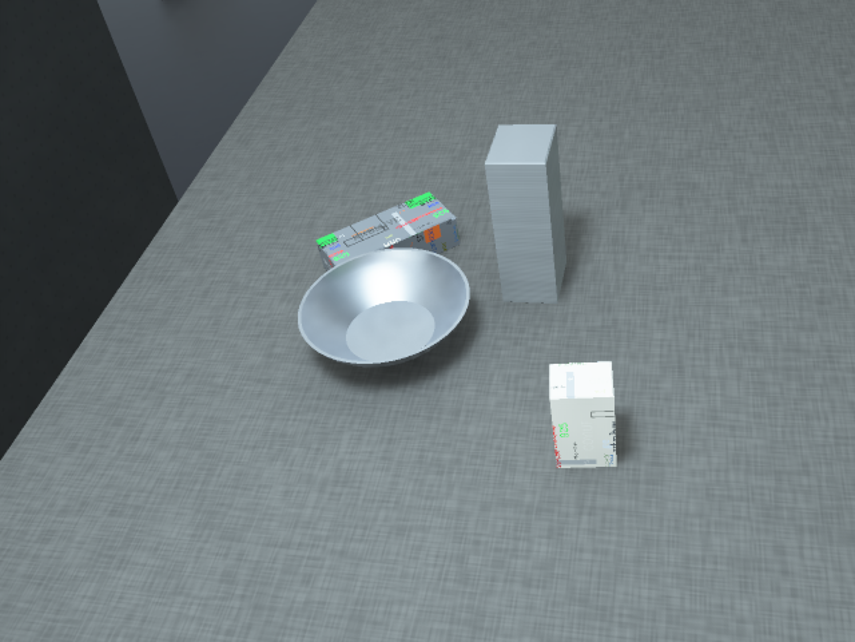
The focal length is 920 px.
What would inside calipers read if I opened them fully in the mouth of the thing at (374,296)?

4 inches

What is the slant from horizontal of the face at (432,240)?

90 deg

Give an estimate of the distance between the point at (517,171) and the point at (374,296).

5 inches

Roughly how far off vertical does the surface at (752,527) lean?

90 deg

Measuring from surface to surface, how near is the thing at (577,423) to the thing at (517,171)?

4 inches

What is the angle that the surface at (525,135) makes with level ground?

0 deg

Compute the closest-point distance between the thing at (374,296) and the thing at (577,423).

3 inches

